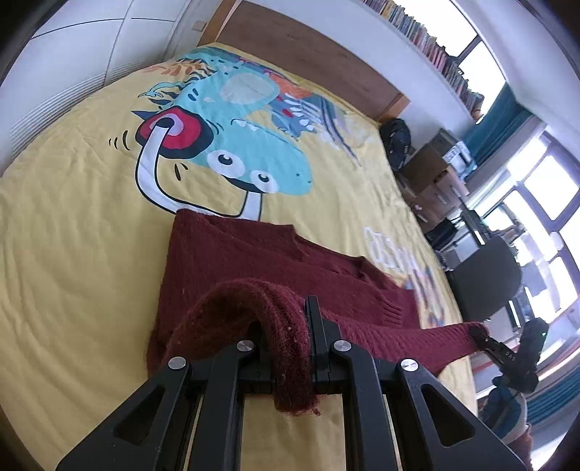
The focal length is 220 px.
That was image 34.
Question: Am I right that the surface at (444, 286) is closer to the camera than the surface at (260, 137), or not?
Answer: No.

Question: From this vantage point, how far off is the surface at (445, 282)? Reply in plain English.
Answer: Close to 30.8 in.

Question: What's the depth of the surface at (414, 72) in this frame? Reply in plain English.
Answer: Around 46.4 in.

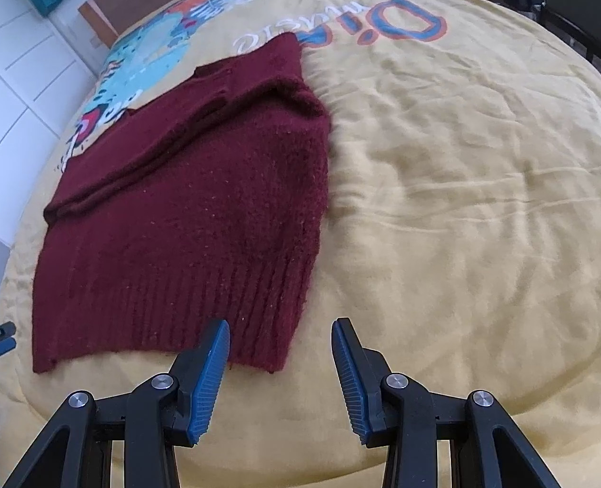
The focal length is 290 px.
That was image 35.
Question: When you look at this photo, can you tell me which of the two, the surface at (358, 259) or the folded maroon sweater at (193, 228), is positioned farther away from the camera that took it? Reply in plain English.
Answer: That's the folded maroon sweater at (193, 228).

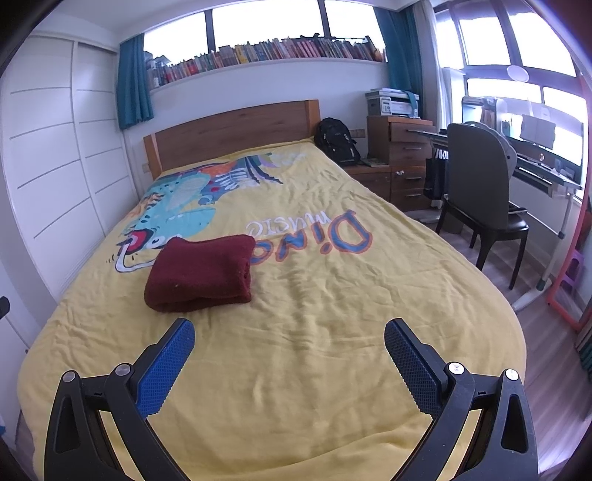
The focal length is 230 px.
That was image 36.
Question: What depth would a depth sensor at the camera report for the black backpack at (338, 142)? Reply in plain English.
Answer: It's 65.7 in away.

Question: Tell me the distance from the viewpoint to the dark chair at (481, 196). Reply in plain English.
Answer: 29.2 in.

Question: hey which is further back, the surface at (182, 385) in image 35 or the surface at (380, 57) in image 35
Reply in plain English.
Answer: The surface at (380, 57) in image 35, I'd say.

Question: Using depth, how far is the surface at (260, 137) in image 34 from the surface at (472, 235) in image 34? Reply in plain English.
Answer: The distance is about 63.2 in.

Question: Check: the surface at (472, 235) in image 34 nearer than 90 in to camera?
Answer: Yes.

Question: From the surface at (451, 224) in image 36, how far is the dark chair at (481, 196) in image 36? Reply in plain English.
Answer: They're about 34.5 in apart.

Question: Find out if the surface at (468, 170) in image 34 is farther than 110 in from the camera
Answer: No.

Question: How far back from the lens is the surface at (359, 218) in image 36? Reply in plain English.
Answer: Maybe 29.0 in.

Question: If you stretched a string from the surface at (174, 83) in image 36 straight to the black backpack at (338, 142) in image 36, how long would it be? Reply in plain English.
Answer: The distance is about 61.3 in.

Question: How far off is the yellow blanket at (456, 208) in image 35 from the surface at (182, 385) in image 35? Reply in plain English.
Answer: roughly 7.8 in

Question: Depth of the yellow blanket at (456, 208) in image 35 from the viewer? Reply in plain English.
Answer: Roughly 7.5 in from the viewpoint.

